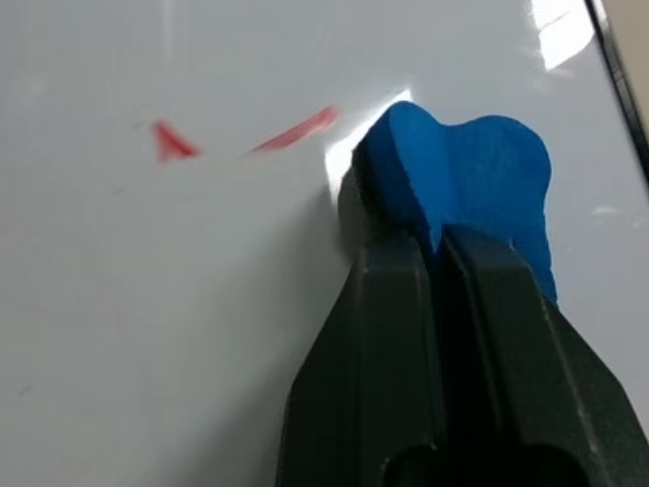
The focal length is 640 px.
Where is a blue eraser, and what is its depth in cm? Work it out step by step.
Pixel: (477, 174)
Opposite edges: (361, 144), (543, 214)
Span in the image = √((543 − 361)² + (214 − 144)²) = 195 px
True span ≈ 3.3 cm
Depth = focal length × true span / span in the image = 640 × 3.3 / 195 = 10.8 cm
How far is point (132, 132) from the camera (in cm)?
11.1
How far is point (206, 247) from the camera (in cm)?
10.5
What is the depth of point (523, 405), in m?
0.06
